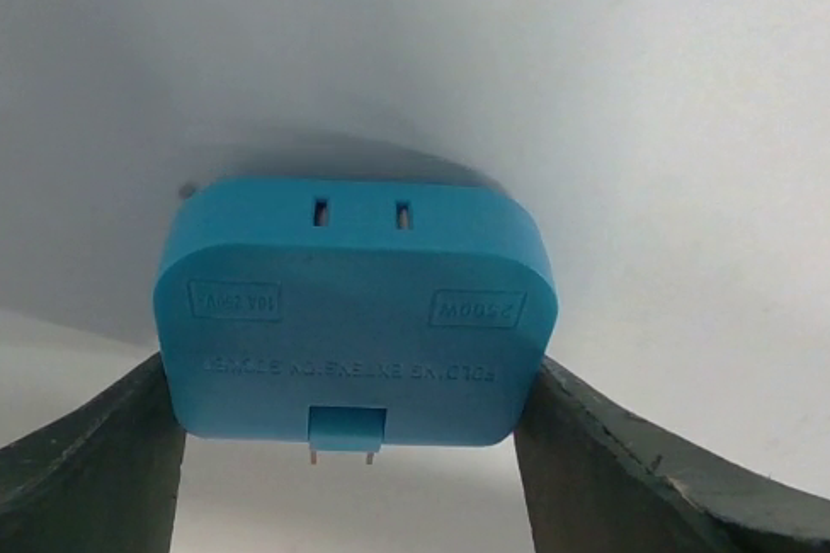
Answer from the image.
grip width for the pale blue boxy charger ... 6.4 cm
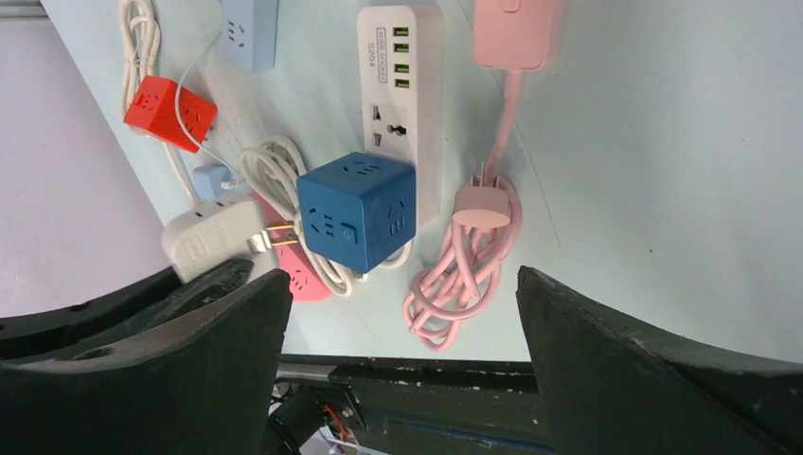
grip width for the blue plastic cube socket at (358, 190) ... 8.0 cm
